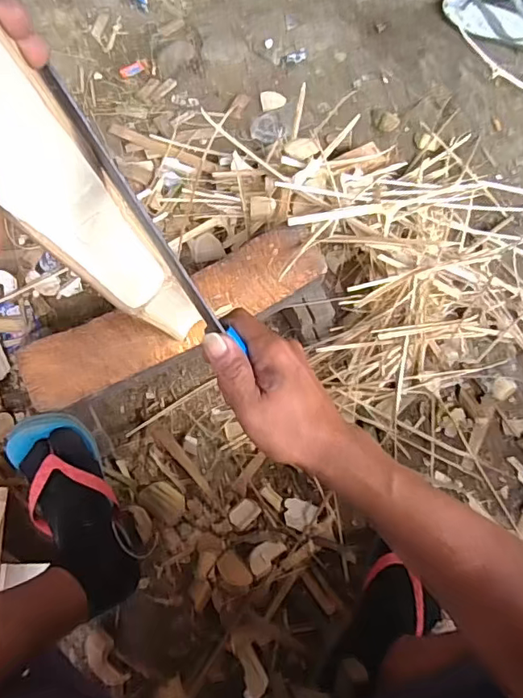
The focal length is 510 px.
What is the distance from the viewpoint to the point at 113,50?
1.044 m

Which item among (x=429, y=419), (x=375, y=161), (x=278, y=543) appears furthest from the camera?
(x=375, y=161)

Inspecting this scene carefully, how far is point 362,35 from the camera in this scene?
3.570 ft

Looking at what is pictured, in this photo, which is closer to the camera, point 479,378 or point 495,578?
point 495,578

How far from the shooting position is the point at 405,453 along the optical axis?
0.784 metres

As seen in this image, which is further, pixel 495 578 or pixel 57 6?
pixel 57 6

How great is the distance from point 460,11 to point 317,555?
1.138 m

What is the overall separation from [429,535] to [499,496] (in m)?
0.517

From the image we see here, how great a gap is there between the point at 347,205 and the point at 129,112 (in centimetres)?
48.6

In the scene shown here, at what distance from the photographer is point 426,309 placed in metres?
0.813

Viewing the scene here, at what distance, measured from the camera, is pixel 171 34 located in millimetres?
1052

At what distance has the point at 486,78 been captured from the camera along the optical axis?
3.638 ft

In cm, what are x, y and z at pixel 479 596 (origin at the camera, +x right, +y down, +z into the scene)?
(13.2, 15.0, 33.0)

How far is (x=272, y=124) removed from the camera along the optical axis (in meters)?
0.987

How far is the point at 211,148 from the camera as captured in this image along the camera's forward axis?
3.094 ft

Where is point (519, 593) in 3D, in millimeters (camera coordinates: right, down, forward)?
(152, 145, 324)

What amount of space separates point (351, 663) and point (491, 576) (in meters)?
0.279

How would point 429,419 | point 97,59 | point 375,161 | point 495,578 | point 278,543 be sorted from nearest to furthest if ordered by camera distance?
point 495,578, point 278,543, point 429,419, point 375,161, point 97,59

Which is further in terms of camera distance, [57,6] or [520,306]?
[57,6]

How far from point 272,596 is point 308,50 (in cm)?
101.4

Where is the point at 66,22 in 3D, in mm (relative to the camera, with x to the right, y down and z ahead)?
(-416, -698, 1044)

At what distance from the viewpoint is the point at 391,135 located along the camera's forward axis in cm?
101.9

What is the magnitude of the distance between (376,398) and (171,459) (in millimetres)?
317
